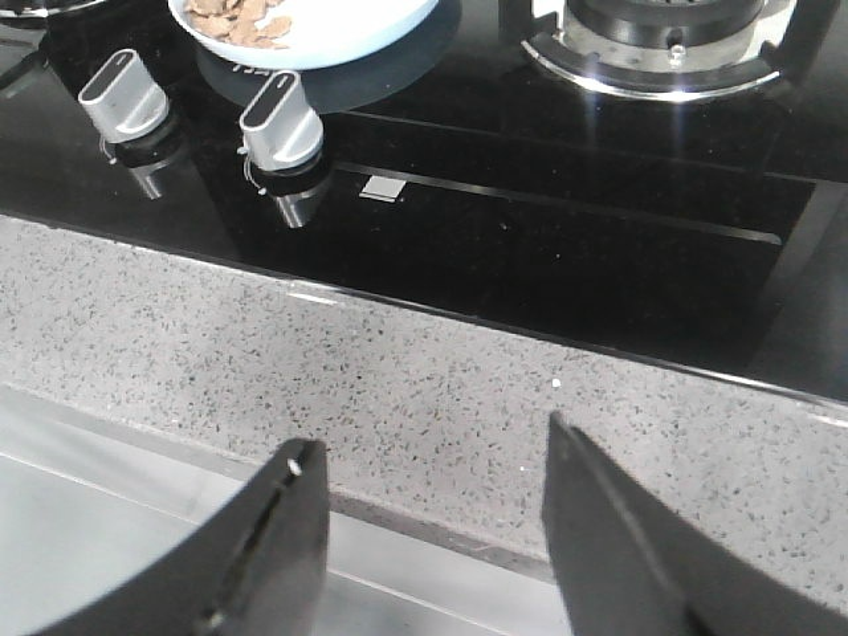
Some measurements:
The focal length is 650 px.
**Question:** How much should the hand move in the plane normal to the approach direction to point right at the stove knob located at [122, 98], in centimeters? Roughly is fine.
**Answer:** left by 16, up by 5

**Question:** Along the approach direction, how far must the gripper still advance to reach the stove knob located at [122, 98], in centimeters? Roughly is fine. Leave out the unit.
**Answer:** 27

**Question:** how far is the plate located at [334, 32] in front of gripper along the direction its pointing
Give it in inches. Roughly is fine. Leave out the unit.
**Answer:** 13

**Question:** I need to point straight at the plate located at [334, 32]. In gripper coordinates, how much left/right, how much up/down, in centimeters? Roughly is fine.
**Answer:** left by 6, up by 8

